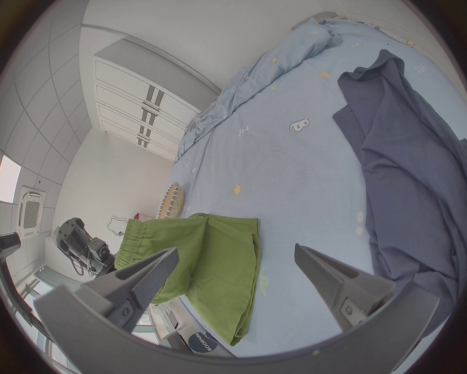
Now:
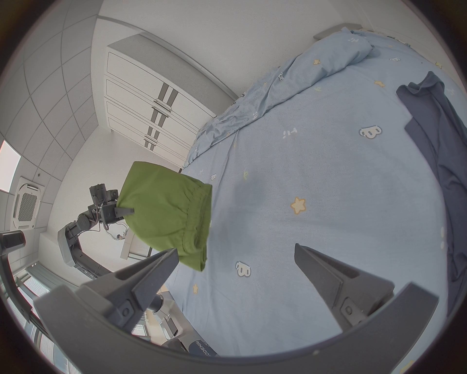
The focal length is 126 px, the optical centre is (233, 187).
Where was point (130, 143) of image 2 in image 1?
[124, 142]
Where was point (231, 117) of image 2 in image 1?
[208, 116]
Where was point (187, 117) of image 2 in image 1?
[174, 114]
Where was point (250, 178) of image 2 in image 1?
[214, 170]
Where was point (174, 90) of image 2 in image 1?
[160, 91]
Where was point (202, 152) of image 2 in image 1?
[188, 148]
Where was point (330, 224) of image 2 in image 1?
[253, 202]
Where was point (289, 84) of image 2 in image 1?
[251, 84]
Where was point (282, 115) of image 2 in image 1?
[243, 114]
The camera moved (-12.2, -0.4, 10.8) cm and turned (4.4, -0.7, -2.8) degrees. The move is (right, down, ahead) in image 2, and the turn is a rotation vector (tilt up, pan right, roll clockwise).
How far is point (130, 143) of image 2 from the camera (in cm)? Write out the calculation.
In image 1: (124, 142)
Lens distortion: too large to triangulate
Estimated depth ≈ 195.6 cm
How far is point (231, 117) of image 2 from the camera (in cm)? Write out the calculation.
In image 1: (208, 116)
Lens distortion: too large to triangulate
Estimated depth ≈ 68.4 cm
